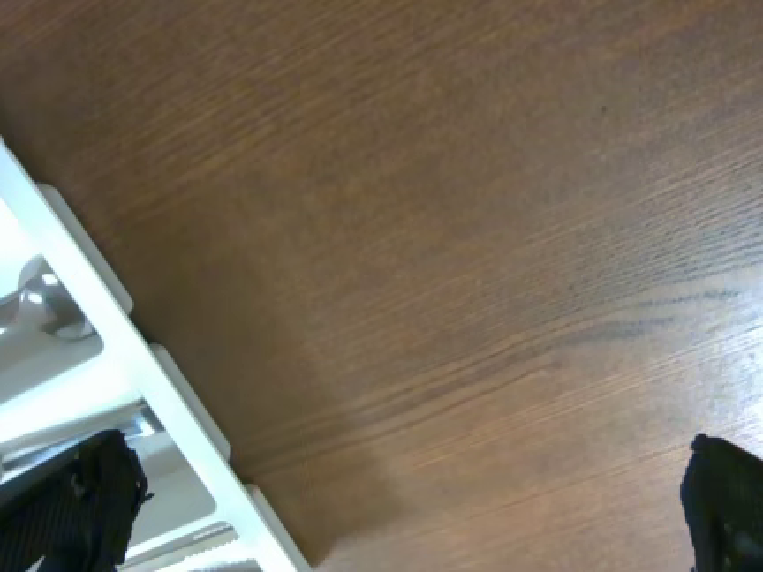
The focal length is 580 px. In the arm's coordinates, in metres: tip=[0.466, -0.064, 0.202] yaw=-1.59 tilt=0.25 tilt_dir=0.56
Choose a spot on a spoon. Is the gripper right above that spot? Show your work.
Spoon: pixel (37, 308)
Going straight down, the gripper lands at: (466, 232)
Error right in the picture: about -0.240 m
Error up in the picture: about -0.049 m
Picture right, in the arm's axes = (cos(yaw), sin(yaw)) = (cos(-1.59), sin(-1.59)) = (-0.019, -1.000)
Picture up, in the arm's axes = (-sin(yaw), cos(yaw)) = (1.000, -0.019)
Move = error right * picture right + error up * picture up = -0.240 * (-0.019, -1.000) + (-0.049) * (1.000, -0.019) = (-0.044, 0.241) m
New position = tip + move = (0.466, -0.064) + (-0.044, 0.241) = (0.422, 0.177) m
Length of the move = sqrt((-0.044)^2 + 0.241^2) = 0.245 m
Lined up (within 0.02 m)? 0.245 >= 0.02, so no
